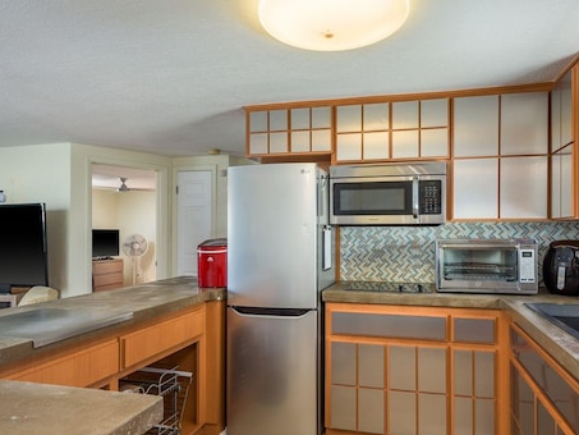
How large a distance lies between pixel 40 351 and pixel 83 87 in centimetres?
169

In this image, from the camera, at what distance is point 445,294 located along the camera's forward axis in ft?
7.32

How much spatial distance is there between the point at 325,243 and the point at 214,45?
131cm

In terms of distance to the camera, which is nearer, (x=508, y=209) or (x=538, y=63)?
(x=538, y=63)

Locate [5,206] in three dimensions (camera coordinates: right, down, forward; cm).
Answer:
(-278, -10, 414)

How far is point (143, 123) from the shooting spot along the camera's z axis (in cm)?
336

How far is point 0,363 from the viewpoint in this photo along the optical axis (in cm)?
137

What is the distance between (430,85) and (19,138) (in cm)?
377

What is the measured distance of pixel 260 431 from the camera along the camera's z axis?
241 cm

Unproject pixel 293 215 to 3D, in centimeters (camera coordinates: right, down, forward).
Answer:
(3, -1, 241)

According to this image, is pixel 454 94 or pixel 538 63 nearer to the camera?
pixel 538 63

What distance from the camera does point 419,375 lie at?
7.22 ft

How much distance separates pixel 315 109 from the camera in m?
2.73

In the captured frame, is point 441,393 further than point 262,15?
Yes

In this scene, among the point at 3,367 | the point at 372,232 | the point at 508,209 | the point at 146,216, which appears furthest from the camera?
the point at 146,216

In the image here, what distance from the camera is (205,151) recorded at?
4536mm

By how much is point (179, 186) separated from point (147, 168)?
408 mm

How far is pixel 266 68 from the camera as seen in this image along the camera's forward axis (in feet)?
7.08

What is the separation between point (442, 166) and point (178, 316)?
182 centimetres

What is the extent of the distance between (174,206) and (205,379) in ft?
9.13

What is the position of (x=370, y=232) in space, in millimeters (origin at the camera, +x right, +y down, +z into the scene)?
(610, 112, 2915)

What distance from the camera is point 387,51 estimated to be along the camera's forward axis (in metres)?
1.91

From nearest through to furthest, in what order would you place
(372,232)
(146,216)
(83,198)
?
(372,232)
(83,198)
(146,216)
